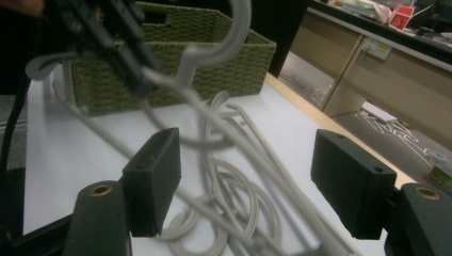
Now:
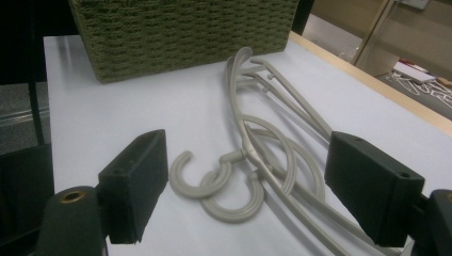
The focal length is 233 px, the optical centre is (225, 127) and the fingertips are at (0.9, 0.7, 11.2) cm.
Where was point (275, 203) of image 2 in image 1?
[237, 247]
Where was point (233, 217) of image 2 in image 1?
out of view
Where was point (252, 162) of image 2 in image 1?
[219, 206]
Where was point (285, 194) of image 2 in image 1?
[246, 238]
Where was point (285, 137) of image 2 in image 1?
[250, 182]
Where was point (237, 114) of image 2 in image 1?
[209, 157]
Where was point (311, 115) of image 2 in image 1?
[274, 162]
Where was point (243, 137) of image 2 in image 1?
[213, 180]
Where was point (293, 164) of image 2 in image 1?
[255, 208]
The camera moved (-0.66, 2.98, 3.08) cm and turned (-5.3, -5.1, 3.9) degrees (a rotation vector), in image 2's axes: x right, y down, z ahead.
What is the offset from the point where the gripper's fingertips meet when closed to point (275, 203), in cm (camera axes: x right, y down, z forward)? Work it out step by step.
Match in image 1: (237, 247)
Lens distortion: small, but the parallax is too slight for a reliable depth
Depth by eye ≈ 23.5 cm
Right of the camera = (x − centre x) × depth ÷ focal length = (275 − 225) × 23.5 ÷ 233 = 5.0 cm
Down from the camera = (y − centre y) × depth ÷ focal length = (203 − 127) × 23.5 ÷ 233 = 7.7 cm
From the fingertips = (right, down, depth) − fingertips = (5.0, 7.7, 23.5) − (0.9, 0.7, 11.2) = (4.1, 7.0, 12.3) cm
Between the fingers? no
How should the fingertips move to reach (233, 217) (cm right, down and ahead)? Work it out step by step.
Match in image 1: out of view, so can't triangulate
Depth by eye ≈ 21.5 cm
Right of the camera = (x − centre x) × depth ÷ focal length = (233 − 225) × 21.5 ÷ 233 = 0.7 cm
Down from the camera = (y − centre y) × depth ÷ focal length = (217 − 127) × 21.5 ÷ 233 = 8.3 cm
From the fingertips = (right, down, depth) − fingertips = (0.7, 8.3, 21.5) − (0.9, 0.7, 11.2) = (-0.2, 7.6, 10.3) cm
Between the fingers? no
